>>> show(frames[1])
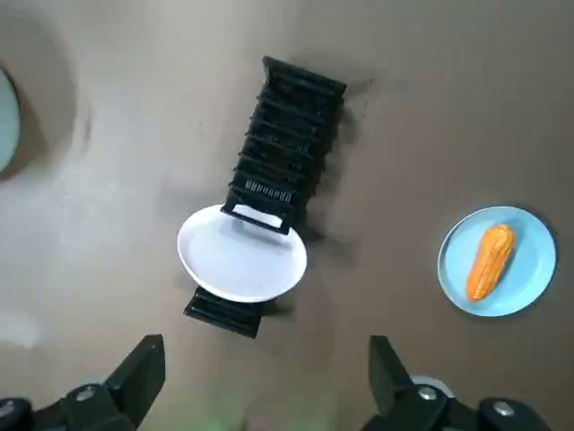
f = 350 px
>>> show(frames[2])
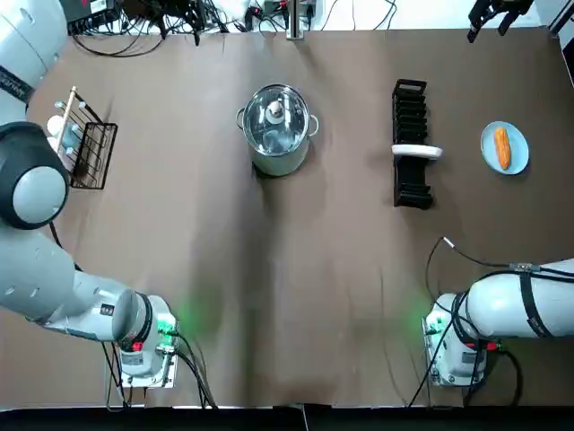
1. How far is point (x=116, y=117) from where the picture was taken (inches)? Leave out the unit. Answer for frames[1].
22.2
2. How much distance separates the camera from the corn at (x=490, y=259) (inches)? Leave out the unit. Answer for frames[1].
21.2
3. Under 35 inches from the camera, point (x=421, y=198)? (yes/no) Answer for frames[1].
yes
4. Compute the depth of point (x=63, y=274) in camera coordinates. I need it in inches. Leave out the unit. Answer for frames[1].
24.4
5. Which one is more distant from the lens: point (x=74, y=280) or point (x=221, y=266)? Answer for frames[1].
point (x=74, y=280)
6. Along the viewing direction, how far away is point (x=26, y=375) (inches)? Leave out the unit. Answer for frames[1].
26.1
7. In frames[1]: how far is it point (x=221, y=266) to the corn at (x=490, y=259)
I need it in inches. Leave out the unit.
16.2
